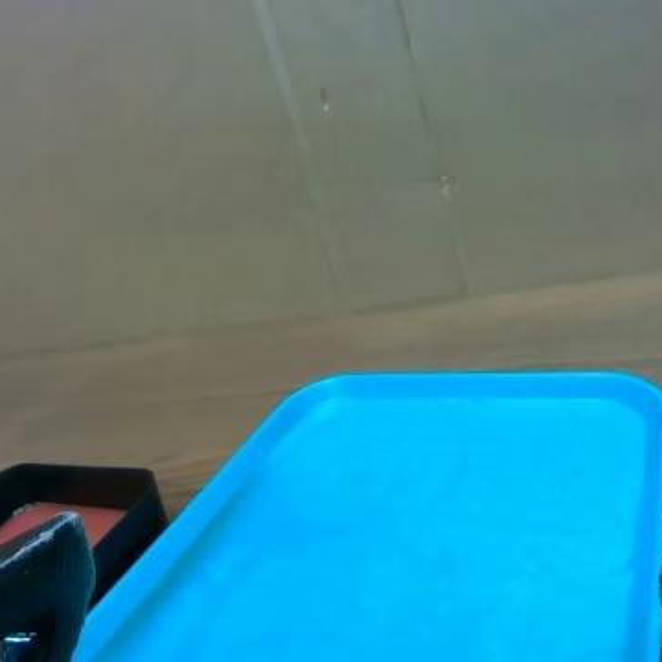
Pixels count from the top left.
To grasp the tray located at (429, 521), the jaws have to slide right.
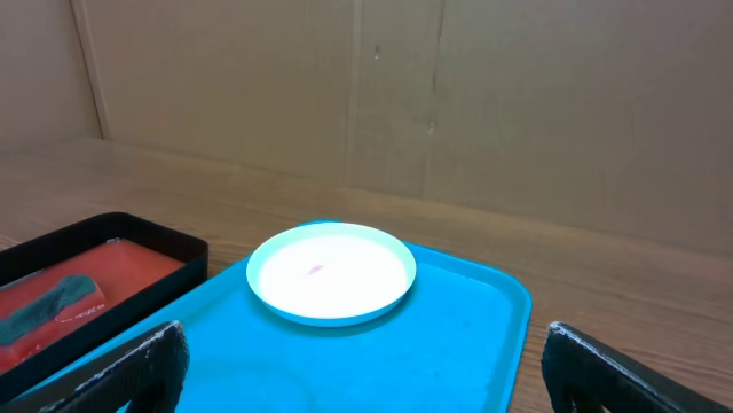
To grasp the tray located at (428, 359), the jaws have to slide right.
